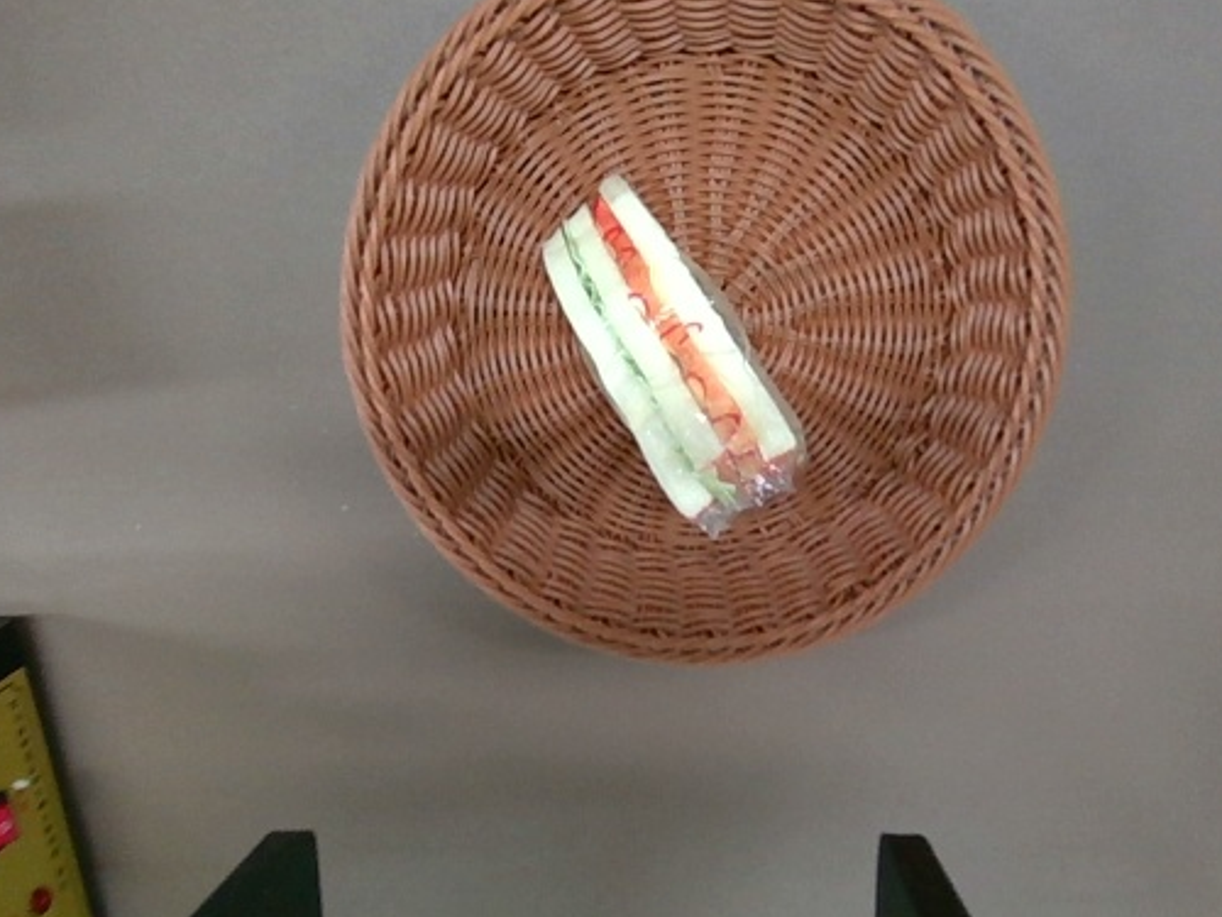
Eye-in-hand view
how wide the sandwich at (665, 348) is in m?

0.053 m

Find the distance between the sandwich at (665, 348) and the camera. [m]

0.344 m

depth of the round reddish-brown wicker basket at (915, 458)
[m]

0.435 m

